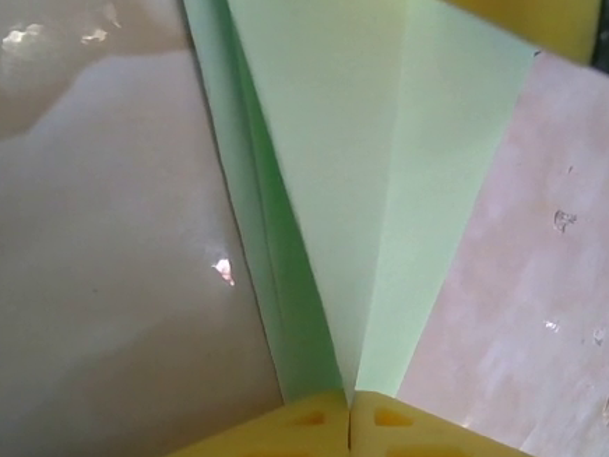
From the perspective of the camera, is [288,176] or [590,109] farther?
[590,109]

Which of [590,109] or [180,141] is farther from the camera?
[590,109]

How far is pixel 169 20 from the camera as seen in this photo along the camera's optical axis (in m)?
0.067

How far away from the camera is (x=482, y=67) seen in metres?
0.105

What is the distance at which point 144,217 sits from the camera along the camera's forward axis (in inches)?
2.81

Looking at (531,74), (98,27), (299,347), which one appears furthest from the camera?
(531,74)

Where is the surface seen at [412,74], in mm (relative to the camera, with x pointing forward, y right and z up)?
(94, 19, 27)

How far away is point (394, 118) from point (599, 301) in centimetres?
11.3

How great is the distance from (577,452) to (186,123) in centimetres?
17.8

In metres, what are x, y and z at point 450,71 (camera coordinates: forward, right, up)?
(0.100, 0.027, 0.029)

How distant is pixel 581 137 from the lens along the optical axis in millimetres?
135

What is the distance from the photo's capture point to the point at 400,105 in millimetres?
93

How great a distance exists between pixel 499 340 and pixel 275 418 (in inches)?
2.87

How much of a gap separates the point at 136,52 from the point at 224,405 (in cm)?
5.3

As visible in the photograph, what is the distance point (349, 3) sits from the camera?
0.082 m

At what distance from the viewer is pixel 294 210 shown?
0.275ft

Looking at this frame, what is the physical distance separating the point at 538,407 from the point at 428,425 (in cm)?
9.4

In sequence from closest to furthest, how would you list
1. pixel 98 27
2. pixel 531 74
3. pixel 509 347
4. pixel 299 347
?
pixel 98 27 → pixel 299 347 → pixel 531 74 → pixel 509 347

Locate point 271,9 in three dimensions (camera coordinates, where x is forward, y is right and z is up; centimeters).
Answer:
(7.4, -0.4, 2.9)

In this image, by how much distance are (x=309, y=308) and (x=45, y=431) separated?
0.040 m

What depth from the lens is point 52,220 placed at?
0.213 ft

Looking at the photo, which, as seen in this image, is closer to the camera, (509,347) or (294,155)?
(294,155)

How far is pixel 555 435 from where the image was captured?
0.166 m
